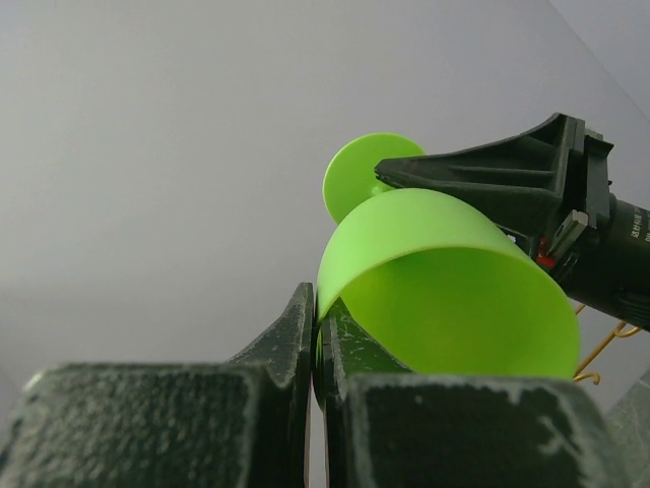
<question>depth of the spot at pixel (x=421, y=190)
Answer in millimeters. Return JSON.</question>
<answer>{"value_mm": 151}</answer>
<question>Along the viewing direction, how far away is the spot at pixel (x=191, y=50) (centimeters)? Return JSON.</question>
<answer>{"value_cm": 67.6}</answer>
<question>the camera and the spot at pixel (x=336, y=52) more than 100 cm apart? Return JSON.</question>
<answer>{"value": false}</answer>
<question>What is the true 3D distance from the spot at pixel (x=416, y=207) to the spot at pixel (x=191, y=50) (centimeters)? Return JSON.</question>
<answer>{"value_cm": 68.3}</answer>
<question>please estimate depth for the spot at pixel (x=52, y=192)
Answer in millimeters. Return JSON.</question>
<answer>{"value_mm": 622}</answer>
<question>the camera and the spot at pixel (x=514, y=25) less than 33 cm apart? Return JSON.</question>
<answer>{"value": false}</answer>
